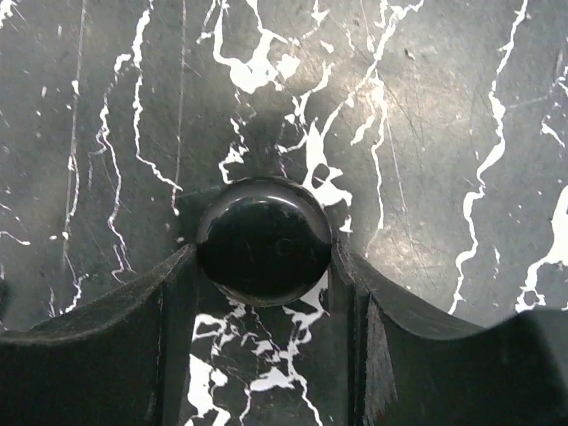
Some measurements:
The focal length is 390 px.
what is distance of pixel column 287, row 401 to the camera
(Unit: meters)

0.175

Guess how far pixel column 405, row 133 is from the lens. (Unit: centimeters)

14.4

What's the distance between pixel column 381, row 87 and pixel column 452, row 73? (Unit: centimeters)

2.5

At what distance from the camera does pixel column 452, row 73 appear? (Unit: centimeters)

13.8

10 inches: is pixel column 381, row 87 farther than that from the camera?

no

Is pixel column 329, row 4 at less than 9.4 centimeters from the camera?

no

